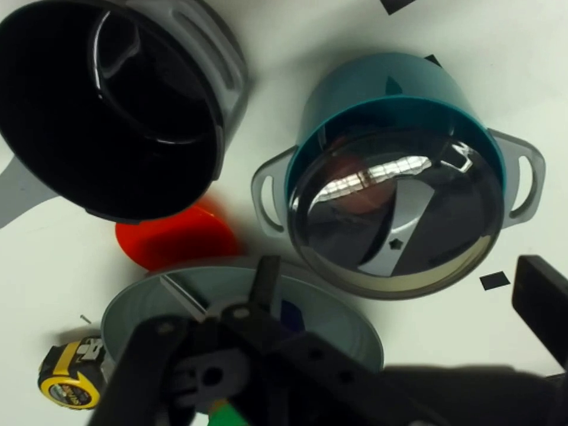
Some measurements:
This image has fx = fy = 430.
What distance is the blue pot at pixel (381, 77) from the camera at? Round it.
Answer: 0.22 m from the camera.
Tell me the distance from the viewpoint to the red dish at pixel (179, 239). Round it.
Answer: It's 0.35 m away.
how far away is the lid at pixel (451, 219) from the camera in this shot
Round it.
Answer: 0.22 m.
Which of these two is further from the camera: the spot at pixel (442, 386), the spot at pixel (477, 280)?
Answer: The spot at pixel (477, 280), I'd say.
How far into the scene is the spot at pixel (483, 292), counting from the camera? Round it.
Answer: Around 0.37 m.
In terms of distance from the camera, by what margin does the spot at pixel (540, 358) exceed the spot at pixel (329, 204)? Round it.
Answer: It's 0.20 m deeper.
